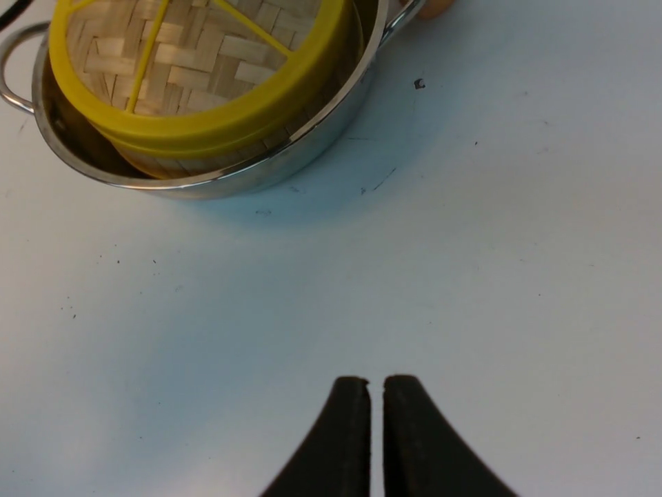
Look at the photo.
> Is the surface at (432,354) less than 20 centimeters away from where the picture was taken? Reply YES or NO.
NO
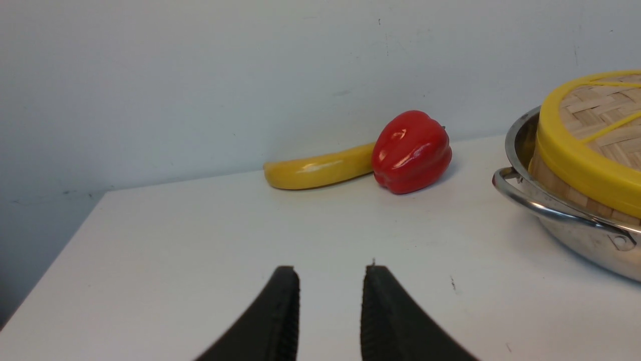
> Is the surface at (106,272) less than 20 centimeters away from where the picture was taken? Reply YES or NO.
NO
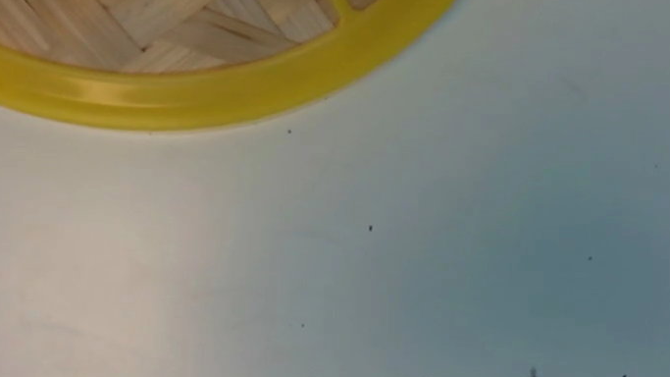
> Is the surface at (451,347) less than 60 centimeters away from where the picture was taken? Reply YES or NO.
YES
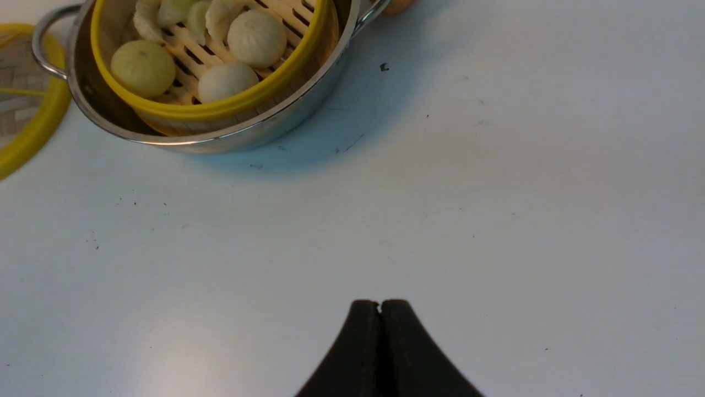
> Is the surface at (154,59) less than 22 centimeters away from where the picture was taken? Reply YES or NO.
NO
